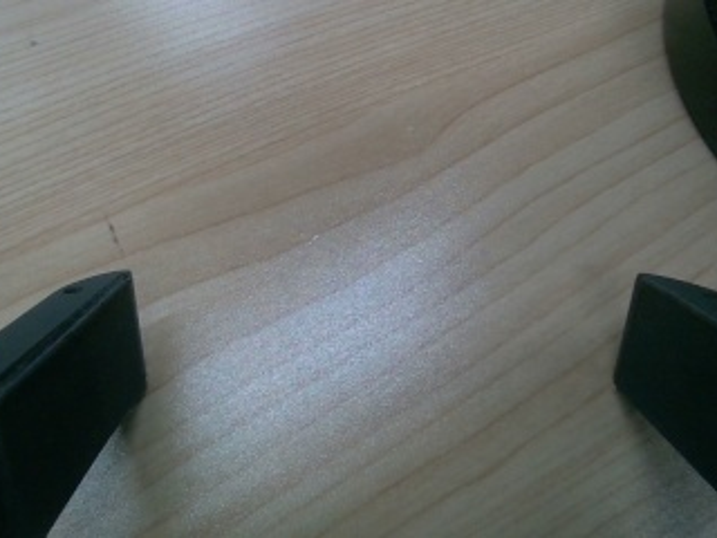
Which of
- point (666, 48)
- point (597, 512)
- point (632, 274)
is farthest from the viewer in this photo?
point (666, 48)

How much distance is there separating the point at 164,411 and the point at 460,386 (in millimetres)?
63

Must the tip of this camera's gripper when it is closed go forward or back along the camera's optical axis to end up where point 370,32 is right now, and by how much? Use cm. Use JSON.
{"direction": "forward", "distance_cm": 3.7}

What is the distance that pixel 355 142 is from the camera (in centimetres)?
13.2

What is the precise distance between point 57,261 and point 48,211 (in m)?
0.01

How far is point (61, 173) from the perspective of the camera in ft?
0.41

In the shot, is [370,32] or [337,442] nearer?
[337,442]

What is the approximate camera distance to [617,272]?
11.9 cm

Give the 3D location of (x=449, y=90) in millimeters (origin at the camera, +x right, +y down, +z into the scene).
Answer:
(26, -51, 141)

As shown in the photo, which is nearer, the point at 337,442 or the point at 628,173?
the point at 337,442

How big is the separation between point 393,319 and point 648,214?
0.235 ft

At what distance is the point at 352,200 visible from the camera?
0.12 m

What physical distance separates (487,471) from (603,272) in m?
0.06

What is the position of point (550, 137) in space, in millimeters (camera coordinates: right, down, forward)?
(52, -36, 135)

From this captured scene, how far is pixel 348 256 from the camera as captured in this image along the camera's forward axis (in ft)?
0.39

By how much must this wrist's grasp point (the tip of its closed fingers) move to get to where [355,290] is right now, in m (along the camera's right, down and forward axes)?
(-0.005, -0.003, 0.000)

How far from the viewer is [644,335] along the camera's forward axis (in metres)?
0.09

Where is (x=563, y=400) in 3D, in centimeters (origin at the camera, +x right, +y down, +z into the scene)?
(4.3, 2.8, 10.5)

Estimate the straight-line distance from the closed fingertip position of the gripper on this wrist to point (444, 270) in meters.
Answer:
0.02

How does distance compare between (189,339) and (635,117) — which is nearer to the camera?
(189,339)

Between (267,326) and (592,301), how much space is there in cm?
7.5

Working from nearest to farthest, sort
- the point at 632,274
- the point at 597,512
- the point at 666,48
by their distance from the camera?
the point at 597,512 → the point at 632,274 → the point at 666,48

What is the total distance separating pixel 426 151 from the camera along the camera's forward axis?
5.19 inches

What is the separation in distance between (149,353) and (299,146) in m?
0.07

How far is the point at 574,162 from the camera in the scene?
132 mm

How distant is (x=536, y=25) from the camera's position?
153mm

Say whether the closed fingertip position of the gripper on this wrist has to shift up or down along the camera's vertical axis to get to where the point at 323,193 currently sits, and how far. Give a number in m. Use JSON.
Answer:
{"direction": "up", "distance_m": 0.027}
